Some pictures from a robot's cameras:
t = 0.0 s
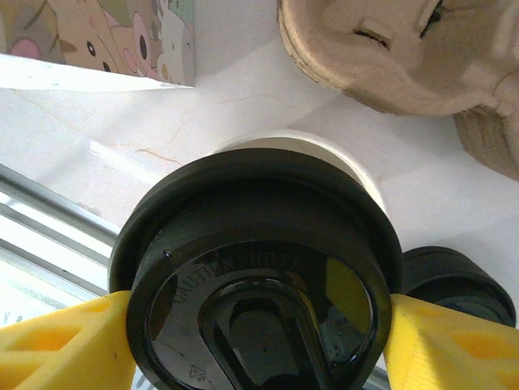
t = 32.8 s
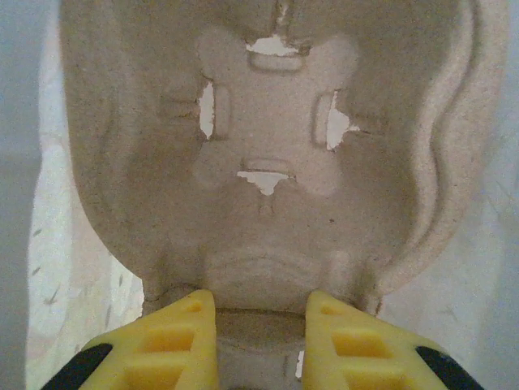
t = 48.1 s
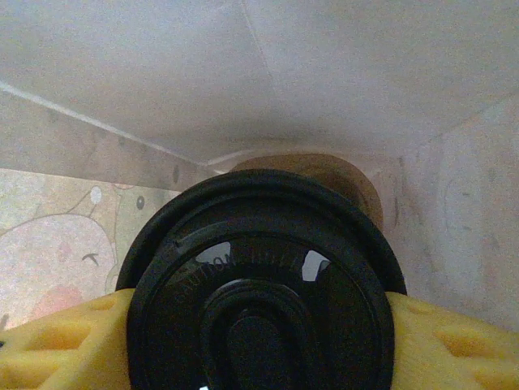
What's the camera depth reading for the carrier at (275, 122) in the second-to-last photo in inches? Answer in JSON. {"estimate_in": 4.7}
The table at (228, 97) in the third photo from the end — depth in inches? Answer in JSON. {"estimate_in": 8.5}
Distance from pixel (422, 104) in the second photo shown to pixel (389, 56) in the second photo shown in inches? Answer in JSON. {"estimate_in": 0.9}
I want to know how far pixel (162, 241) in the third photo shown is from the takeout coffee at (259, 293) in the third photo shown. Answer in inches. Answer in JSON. {"estimate_in": 1.4}
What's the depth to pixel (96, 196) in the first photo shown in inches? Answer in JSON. {"estimate_in": 9.6}
